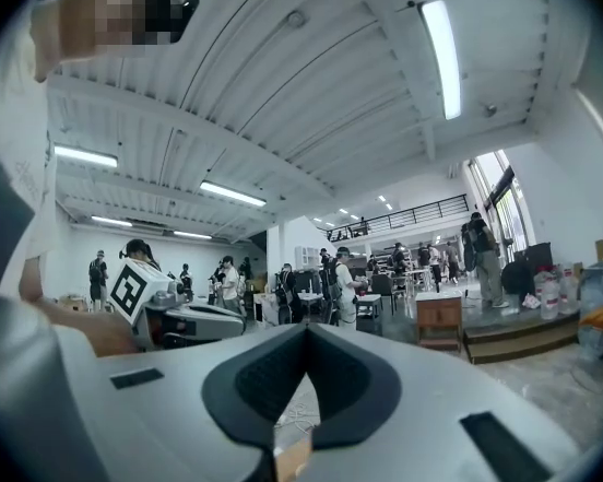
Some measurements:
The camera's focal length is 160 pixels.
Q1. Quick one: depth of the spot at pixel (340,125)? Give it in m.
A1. Looks like 1.791 m.

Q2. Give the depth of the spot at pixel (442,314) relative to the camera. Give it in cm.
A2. Looks like 168.3 cm.

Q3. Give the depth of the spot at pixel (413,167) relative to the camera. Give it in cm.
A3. 234.1 cm from the camera.

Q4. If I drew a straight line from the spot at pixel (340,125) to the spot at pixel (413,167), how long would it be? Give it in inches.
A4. 61.8 in or so.

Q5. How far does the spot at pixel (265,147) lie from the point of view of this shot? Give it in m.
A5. The spot at pixel (265,147) sits about 2.132 m away.

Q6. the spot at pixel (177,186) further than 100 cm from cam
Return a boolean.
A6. true

